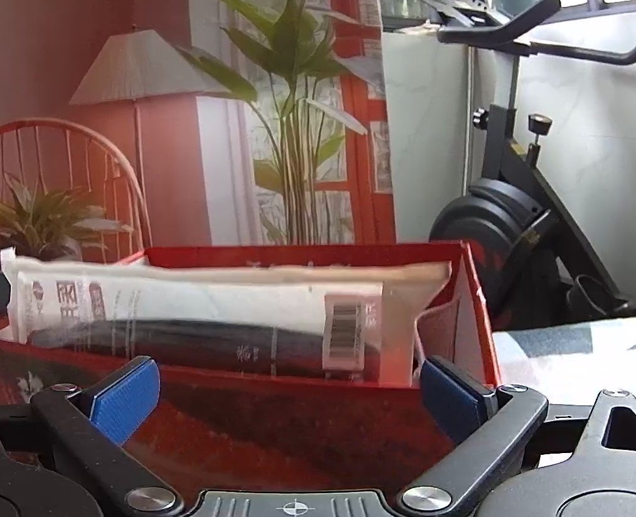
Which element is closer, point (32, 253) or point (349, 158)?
point (32, 253)

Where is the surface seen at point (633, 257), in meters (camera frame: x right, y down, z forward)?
(0.780, 0.001, 0.964)

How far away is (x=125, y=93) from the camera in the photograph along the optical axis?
2.390ft

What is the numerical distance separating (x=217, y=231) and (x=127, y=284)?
620 mm

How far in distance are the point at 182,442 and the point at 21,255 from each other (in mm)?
692

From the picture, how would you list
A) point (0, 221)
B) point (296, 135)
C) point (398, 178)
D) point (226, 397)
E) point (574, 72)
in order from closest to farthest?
point (226, 397) < point (0, 221) < point (296, 135) < point (574, 72) < point (398, 178)

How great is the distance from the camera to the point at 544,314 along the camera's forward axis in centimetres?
94.5

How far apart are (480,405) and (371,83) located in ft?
2.931

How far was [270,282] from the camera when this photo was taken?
0.223 metres

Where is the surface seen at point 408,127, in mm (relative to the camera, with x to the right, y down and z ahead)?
(266, -382, 1320)

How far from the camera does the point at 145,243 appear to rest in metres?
0.805

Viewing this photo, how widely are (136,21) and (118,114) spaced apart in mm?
172

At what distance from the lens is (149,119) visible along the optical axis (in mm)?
756

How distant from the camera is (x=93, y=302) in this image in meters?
0.259

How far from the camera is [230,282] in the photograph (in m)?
0.230

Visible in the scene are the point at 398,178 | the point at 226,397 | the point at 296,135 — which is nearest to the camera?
the point at 226,397

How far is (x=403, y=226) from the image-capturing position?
1.365 meters

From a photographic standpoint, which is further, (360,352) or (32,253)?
(32,253)

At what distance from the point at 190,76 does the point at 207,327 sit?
2.188ft

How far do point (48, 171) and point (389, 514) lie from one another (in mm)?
825

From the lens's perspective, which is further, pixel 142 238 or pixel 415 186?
pixel 415 186

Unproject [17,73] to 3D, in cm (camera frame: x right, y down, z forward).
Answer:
(-51.4, -31.9, 64.0)

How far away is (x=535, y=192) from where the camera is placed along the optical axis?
0.929m
